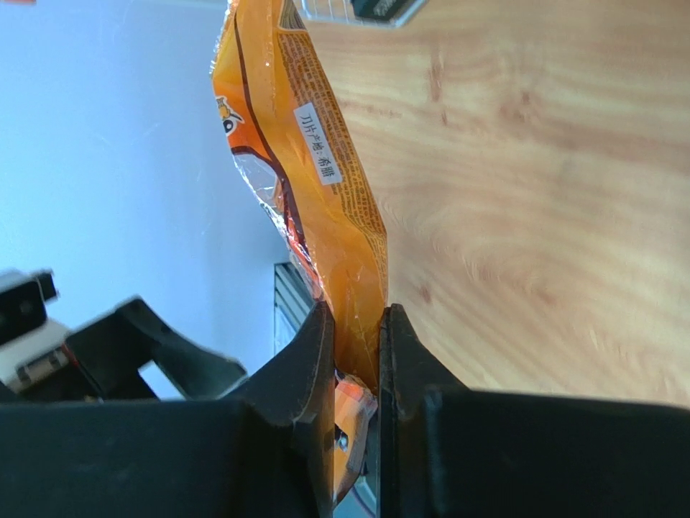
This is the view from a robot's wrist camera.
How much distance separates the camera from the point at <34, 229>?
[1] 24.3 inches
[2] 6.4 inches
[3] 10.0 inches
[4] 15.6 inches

1

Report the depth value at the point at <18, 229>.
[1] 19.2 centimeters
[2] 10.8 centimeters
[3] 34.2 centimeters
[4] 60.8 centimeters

4

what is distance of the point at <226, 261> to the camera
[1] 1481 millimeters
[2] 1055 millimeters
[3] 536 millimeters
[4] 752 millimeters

4

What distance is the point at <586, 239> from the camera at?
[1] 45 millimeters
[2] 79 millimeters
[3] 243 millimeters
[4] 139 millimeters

3

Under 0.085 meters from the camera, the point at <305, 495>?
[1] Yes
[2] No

1

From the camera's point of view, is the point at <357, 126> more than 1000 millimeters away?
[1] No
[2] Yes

1

